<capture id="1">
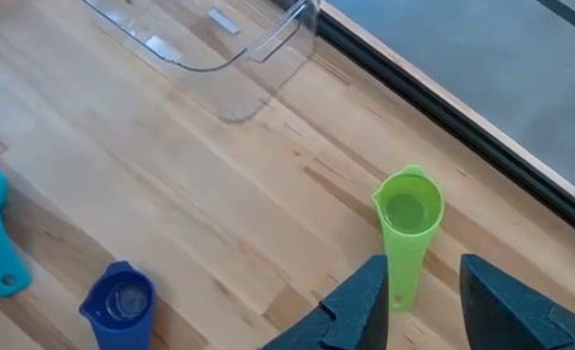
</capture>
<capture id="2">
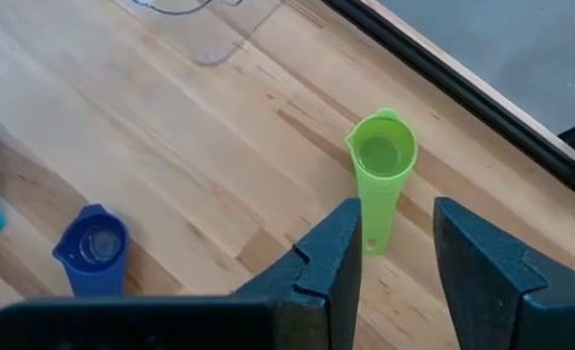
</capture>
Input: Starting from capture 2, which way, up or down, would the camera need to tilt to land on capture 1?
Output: up
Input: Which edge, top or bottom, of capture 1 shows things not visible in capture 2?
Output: top
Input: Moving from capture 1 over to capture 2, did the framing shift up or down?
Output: down
